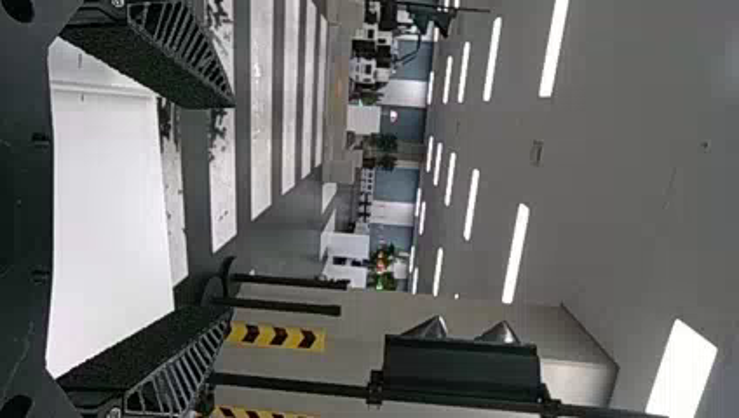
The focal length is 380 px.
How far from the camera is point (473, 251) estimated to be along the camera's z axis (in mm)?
6236

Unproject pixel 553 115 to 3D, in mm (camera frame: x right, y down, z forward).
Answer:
(1780, -889, 3648)

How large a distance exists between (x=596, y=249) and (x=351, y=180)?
4666mm

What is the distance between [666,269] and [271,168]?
122.84 inches

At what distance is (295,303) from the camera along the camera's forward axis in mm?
2455

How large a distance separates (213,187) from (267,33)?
5.078ft

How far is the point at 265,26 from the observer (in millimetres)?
3160

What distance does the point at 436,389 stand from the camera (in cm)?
170.4

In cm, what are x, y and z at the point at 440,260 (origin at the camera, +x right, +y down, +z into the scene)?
(167.4, 126.9, 901.8)

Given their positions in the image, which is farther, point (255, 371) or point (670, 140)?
point (255, 371)

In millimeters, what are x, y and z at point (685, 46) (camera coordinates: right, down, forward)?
(1747, -893, 2071)

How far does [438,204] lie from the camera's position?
10030mm

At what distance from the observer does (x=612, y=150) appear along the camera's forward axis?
2.656 m

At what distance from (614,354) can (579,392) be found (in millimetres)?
339

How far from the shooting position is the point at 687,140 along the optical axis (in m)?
2.006

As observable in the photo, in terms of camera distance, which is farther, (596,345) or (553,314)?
(553,314)

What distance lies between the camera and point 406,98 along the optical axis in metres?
12.191

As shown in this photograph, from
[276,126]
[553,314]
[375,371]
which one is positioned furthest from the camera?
[276,126]

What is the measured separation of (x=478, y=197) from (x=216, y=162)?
4.682 m

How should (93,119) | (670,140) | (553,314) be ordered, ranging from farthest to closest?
(553,314) → (670,140) → (93,119)

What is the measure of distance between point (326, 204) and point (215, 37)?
531.6cm

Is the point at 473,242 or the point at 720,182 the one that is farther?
the point at 473,242

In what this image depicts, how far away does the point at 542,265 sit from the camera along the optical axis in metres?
3.617
